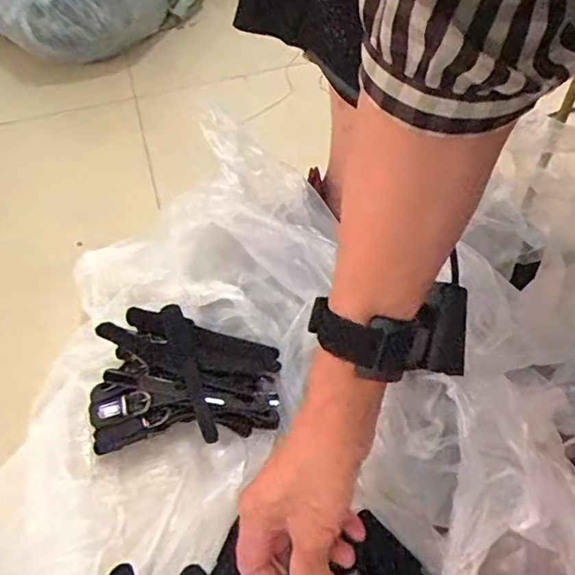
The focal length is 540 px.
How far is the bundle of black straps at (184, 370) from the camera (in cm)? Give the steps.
Edge pixels: (89, 400), (279, 400)
Real size: about 15.4 cm
Size in pixels = 279 - 89 = 190 px
Distance = focal length * real size / size in pixels = 540 * 15.4 / 190 = 43.8 cm
